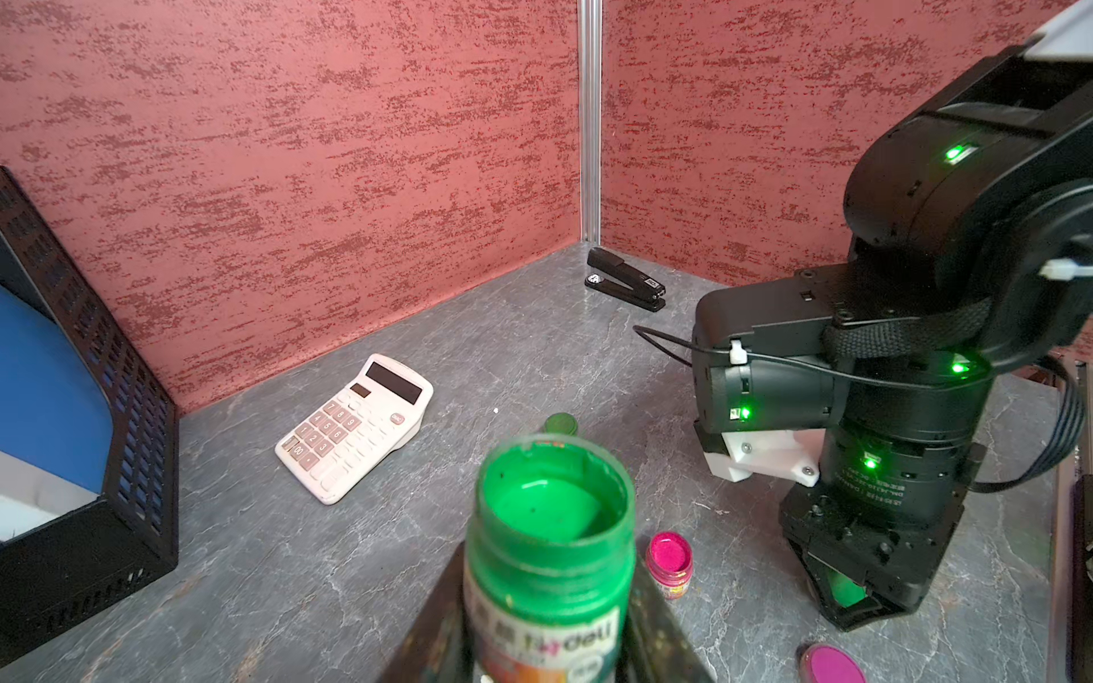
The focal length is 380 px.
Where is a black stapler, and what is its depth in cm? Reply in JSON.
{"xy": [643, 292], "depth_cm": 60.4}
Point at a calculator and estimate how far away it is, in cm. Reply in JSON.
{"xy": [366, 423], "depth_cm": 41.4}
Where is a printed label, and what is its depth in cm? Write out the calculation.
Pixel: (525, 653)
Edges: (471, 621), (613, 660)
Size in pixels = √((613 - 471)² + (660 - 621)²) = 147 px
True size ≈ 2.6 cm
Depth = focal length · true size / size in pixels = 380 · 2.6 / 147 = 6.7 cm
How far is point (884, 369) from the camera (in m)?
0.173
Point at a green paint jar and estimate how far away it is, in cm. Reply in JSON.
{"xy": [552, 553], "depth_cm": 5.8}
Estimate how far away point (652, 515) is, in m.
0.334
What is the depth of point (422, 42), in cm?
54.6
